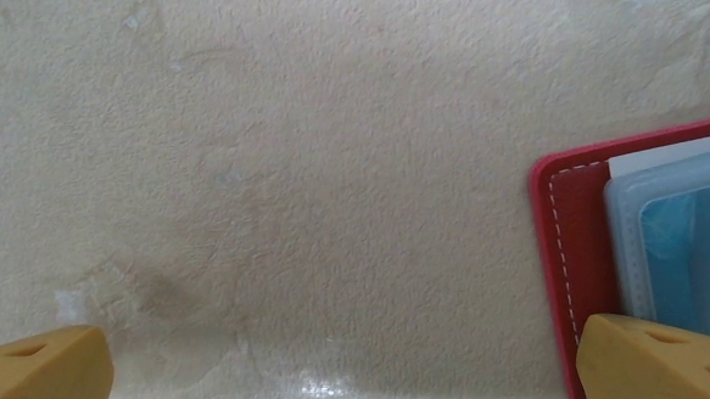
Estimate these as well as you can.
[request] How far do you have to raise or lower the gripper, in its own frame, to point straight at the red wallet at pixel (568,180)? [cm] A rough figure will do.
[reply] Go 3 cm up.
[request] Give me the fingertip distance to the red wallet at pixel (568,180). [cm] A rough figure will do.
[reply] 5 cm away.
